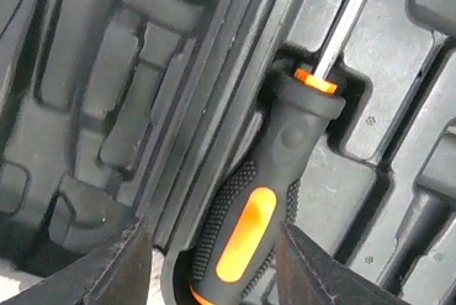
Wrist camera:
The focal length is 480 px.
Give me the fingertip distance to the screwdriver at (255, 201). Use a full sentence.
Right now, the screwdriver is 2.4 centimetres from the gripper tips.
